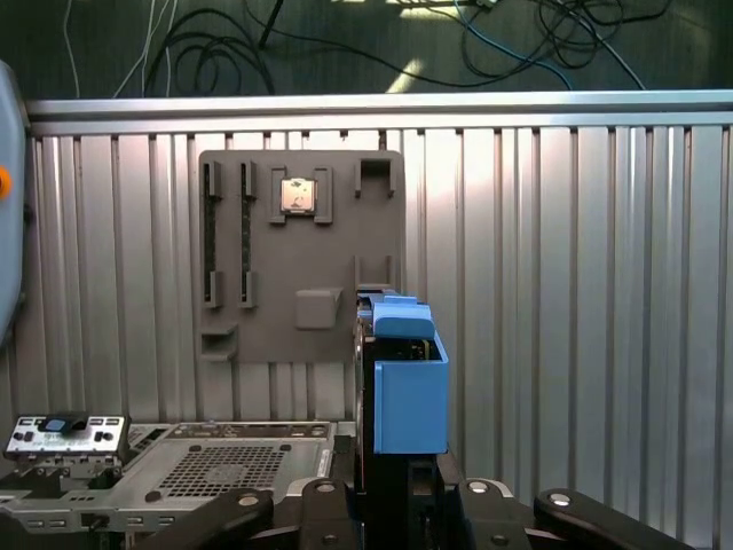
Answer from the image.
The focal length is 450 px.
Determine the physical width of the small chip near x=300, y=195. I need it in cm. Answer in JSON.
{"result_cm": 3.4}
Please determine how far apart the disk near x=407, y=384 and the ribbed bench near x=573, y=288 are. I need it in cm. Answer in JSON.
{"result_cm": 40.9}
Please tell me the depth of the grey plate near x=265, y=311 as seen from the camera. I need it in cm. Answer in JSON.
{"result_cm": 46.4}
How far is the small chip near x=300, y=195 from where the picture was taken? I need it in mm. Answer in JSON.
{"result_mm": 447}
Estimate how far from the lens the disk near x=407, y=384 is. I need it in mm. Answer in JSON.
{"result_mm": 117}
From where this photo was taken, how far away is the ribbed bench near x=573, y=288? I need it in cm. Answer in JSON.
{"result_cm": 47.1}
